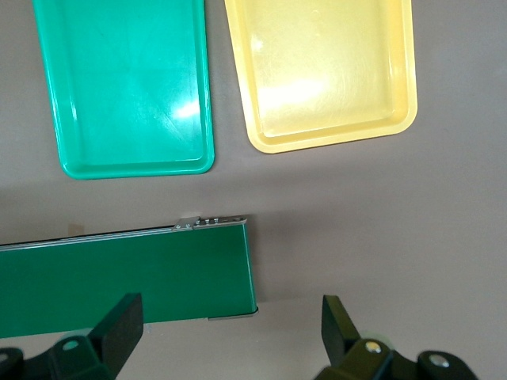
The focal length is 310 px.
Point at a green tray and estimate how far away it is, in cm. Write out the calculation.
Pixel: (125, 61)
Edges: (49, 91), (207, 80)
Apparent span = √((207 - 49)² + (91 - 80)²) = 158 px
True span ≈ 25.0 cm
Distance = focal length · true span / apparent span = 310 · 25.0 / 158 = 49.1 cm
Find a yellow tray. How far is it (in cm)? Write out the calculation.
Pixel: (326, 67)
Edges: (238, 77), (415, 66)
Apparent span = √((415 - 238)² + (77 - 66)²) = 177 px
True span ≈ 26.8 cm
Distance = focal length · true span / apparent span = 310 · 26.8 / 177 = 46.9 cm
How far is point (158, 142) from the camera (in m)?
0.512
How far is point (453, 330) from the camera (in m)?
0.571
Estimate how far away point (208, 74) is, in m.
0.490
